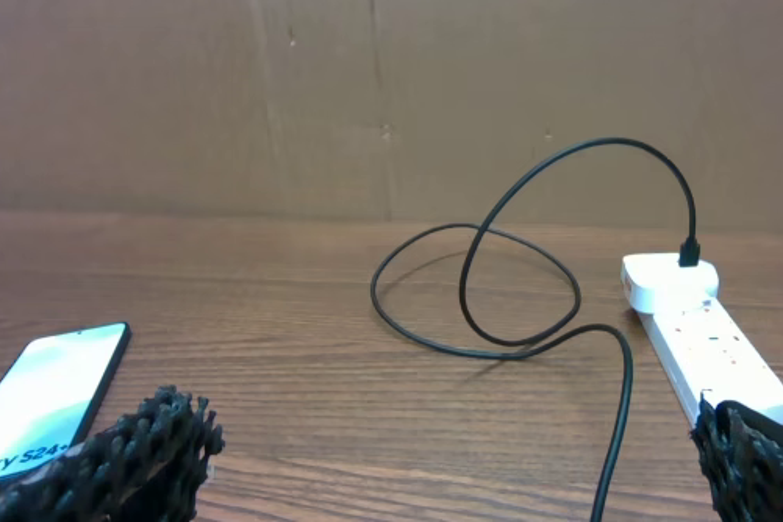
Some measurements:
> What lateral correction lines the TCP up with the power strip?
right 17.3 centimetres
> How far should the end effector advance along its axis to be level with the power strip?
about 20.9 centimetres
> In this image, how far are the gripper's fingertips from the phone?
about 39.0 centimetres
